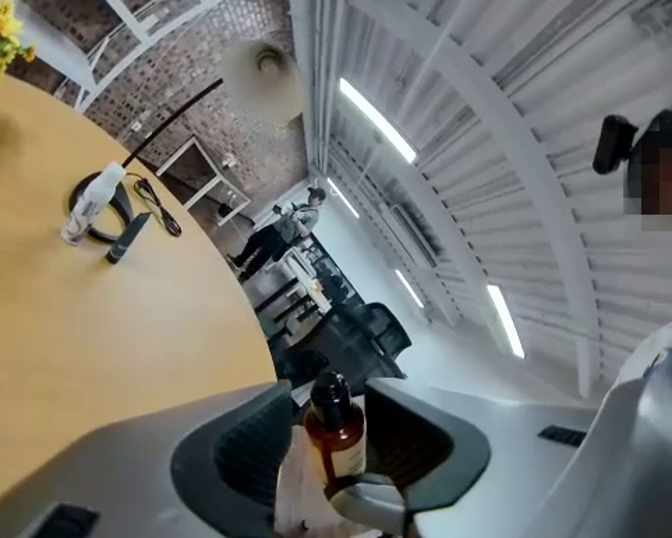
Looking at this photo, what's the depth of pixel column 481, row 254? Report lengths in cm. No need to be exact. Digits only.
291
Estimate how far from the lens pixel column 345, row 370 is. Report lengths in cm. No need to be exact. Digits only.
102
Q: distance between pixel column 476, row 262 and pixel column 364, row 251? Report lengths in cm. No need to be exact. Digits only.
235
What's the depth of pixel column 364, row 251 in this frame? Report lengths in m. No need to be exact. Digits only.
4.76
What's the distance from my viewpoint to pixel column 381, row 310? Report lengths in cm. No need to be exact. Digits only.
104
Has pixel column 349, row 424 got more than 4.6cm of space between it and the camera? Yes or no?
Yes.
